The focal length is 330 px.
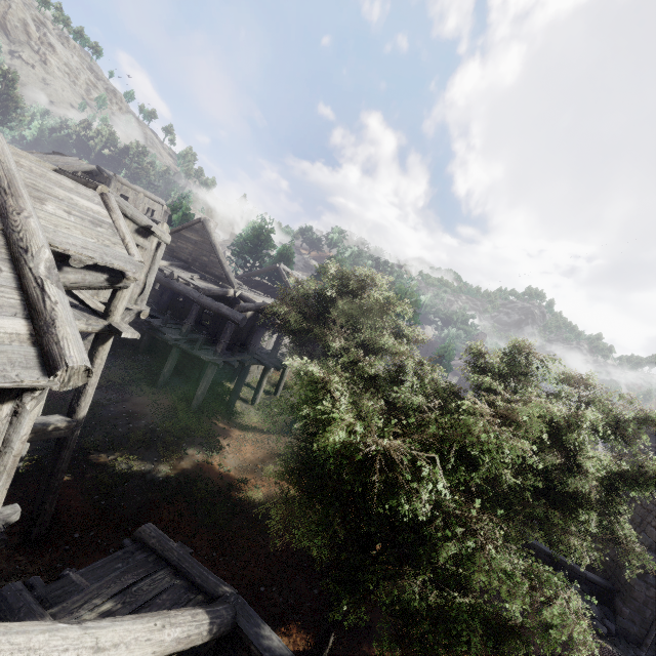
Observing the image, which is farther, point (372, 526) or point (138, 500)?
point (138, 500)

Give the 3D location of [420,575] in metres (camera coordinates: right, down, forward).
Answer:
(1.65, 4.40, 5.82)

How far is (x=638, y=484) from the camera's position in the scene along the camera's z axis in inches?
334

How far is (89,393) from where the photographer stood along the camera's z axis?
8.46 m

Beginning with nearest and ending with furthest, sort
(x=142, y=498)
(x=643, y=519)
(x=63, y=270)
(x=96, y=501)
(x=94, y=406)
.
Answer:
(x=63, y=270)
(x=96, y=501)
(x=142, y=498)
(x=94, y=406)
(x=643, y=519)

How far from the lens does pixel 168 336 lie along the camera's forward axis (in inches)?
619

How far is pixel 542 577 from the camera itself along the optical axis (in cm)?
511

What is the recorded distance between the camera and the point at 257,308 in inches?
669

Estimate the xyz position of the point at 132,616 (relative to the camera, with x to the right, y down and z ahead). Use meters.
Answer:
(-2.21, 3.26, 3.71)

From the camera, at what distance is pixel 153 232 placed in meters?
10.6

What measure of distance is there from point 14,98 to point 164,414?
62447mm

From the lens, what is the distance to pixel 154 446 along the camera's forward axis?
41.9 ft

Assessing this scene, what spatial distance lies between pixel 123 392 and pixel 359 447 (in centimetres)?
1427

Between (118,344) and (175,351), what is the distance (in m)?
6.10

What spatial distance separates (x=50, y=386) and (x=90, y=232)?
174 inches

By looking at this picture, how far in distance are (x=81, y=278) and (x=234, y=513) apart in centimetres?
905

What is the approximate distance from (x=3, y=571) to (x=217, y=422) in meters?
8.58

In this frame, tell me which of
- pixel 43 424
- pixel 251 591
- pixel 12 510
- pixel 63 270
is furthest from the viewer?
pixel 251 591

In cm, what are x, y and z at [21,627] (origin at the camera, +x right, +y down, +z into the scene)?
(-242, 237, 259)

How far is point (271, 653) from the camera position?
5.08 meters

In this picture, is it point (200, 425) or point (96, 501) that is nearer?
point (96, 501)

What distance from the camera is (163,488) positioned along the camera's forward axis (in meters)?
11.4
